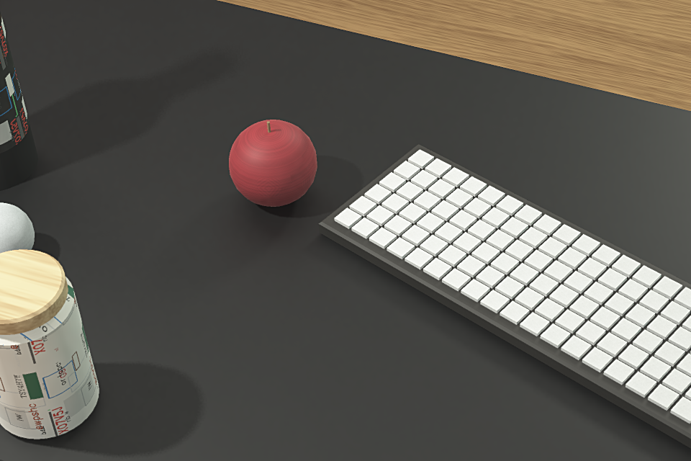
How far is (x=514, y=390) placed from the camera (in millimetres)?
1073

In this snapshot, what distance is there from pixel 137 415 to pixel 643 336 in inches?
15.06

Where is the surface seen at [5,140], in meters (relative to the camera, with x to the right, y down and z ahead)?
(-0.291, -0.077, 1.237)

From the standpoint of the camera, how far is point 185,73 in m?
1.378

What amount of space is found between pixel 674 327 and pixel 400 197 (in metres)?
0.256

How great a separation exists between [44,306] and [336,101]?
43.6 cm

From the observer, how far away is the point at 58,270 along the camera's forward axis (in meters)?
1.007

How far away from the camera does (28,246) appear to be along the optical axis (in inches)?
46.34

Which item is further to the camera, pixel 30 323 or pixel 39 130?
pixel 39 130

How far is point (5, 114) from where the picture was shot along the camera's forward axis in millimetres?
1224

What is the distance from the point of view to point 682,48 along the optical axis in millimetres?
2805

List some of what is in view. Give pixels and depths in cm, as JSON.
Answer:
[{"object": "keyboard", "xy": [530, 282], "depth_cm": 113.3}]

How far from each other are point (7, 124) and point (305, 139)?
0.840 ft

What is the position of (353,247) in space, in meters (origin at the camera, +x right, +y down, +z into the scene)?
(0.006, 0.014, 1.181)

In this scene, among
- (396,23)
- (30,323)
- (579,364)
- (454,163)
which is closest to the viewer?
(30,323)

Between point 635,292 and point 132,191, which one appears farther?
point 132,191

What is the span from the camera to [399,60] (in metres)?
1.374

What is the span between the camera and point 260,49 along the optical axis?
139.9 cm
